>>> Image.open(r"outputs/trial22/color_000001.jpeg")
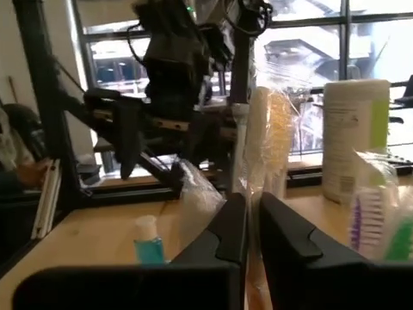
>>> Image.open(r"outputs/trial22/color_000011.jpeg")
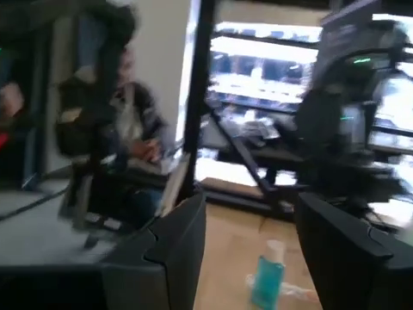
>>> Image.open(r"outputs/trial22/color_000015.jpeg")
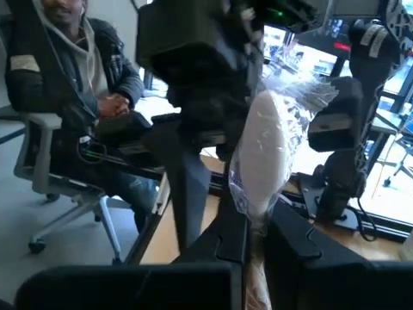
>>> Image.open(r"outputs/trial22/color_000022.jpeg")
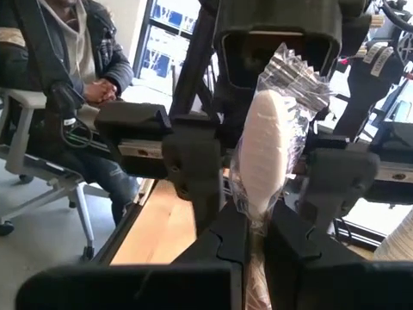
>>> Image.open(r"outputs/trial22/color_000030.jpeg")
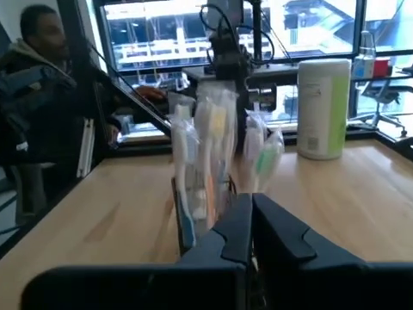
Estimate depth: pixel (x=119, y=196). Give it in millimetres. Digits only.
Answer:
554
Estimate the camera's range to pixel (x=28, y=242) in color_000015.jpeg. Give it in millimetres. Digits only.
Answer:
1422
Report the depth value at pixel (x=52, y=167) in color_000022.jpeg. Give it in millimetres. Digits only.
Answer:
1221
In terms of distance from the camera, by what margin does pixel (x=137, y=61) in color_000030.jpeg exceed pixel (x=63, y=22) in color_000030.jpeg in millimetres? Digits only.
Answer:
2891
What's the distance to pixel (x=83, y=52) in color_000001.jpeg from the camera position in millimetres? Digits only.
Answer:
3219
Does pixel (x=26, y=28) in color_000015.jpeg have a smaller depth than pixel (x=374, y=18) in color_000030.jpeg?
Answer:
yep
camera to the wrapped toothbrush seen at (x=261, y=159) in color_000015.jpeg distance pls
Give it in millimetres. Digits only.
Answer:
88
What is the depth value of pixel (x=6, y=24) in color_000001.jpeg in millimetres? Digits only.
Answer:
2589
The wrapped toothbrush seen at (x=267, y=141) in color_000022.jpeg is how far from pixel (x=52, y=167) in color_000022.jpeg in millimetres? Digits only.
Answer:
1315
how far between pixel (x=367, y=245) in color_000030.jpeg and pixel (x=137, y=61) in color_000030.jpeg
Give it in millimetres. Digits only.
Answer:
3587
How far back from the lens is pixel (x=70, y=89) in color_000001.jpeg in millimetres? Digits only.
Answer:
548
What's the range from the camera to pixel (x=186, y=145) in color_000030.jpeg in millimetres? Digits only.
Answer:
235
